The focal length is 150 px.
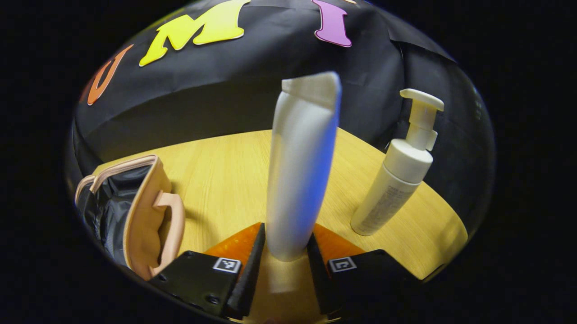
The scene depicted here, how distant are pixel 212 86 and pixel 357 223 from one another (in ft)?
1.353

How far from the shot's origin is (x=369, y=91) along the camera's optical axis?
1.309 feet

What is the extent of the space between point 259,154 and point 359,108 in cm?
41.4

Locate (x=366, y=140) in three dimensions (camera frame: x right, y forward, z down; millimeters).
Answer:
(329, 529, -110)

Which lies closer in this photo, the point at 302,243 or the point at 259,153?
the point at 302,243

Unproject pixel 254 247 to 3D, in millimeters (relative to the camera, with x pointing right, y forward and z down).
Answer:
(-25, 86, 70)

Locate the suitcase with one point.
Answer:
[130, 212]

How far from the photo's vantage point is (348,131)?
0.498m

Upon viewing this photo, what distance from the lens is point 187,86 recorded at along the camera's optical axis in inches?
9.28

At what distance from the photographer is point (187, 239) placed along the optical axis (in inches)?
4.38

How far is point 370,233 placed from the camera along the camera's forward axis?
0.406ft

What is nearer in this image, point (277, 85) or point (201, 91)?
point (201, 91)

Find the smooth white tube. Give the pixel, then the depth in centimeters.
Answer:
[299, 167], 6.5 centimeters

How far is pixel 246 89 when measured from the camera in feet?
1.001

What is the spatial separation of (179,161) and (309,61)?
17.41 inches

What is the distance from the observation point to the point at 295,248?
92mm

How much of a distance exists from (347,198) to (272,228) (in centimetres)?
13.0

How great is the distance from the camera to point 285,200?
7.4cm

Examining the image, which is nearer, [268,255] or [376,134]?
[268,255]
